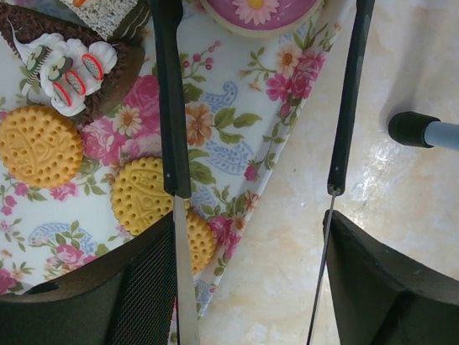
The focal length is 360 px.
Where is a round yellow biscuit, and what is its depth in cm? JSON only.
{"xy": [39, 139], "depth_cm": 20.3}
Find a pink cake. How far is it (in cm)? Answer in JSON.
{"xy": [259, 2], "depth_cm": 16.1}
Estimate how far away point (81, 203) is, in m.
0.23
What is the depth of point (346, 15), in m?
0.19
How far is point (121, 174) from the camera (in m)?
0.21
